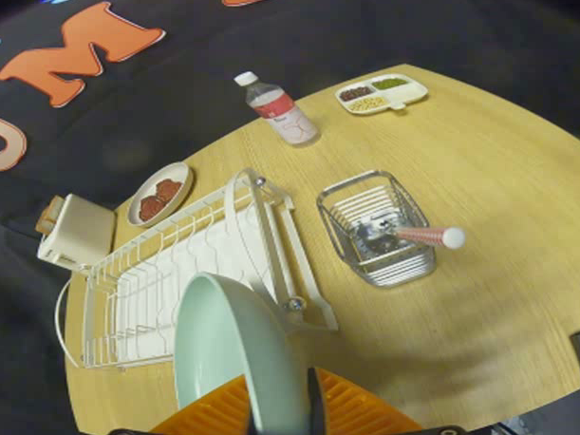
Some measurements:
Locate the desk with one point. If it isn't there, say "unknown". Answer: column 516, row 198
